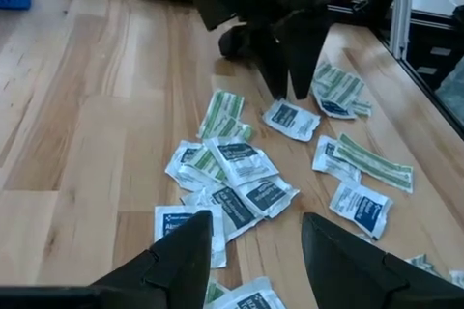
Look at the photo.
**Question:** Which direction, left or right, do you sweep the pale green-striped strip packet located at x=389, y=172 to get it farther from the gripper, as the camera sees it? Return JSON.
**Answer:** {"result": "right"}

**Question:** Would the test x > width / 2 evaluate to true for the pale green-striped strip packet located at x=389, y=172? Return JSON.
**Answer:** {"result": "yes"}

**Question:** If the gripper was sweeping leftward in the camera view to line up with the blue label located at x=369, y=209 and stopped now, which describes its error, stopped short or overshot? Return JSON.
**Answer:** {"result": "overshot"}

